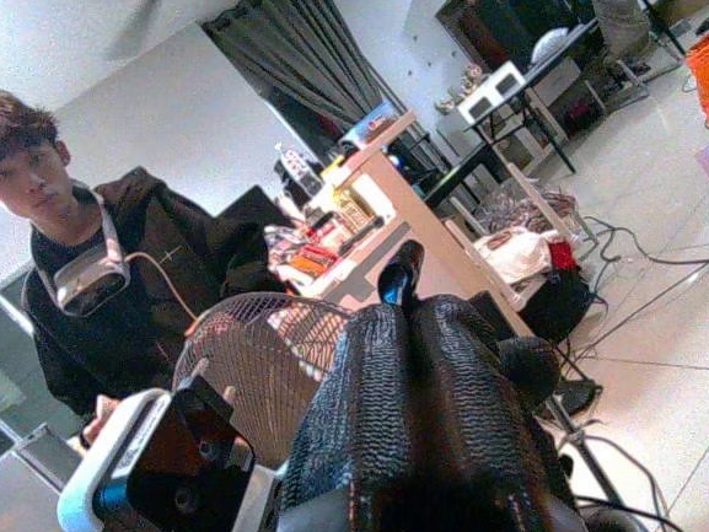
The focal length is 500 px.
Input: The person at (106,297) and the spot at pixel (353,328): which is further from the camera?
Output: the person at (106,297)
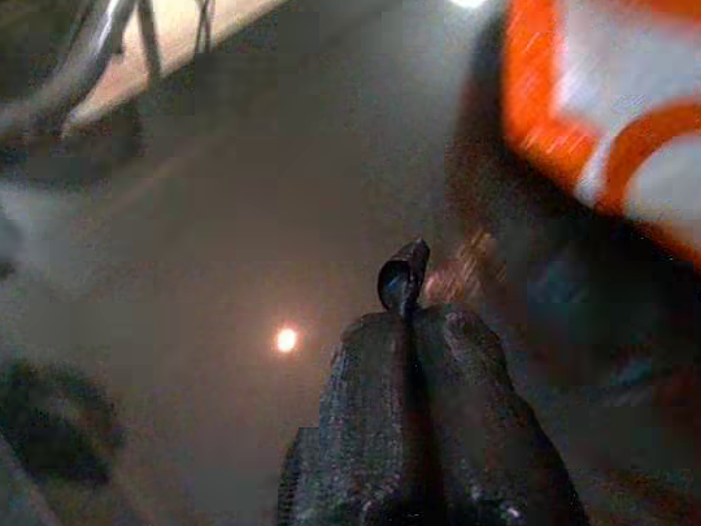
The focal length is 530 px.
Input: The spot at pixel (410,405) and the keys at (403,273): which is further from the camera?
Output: the keys at (403,273)
